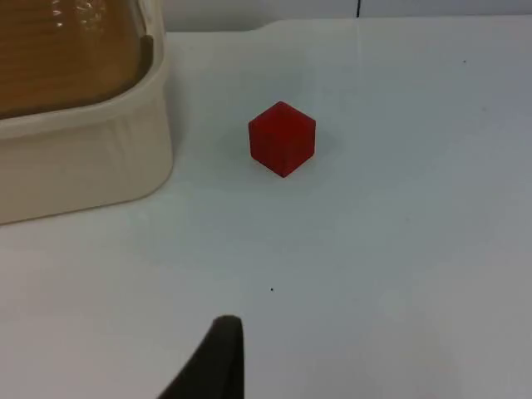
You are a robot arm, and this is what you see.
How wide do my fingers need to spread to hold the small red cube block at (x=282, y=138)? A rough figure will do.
Approx. 73 mm

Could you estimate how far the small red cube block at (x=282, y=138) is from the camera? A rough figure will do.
Approx. 496 mm

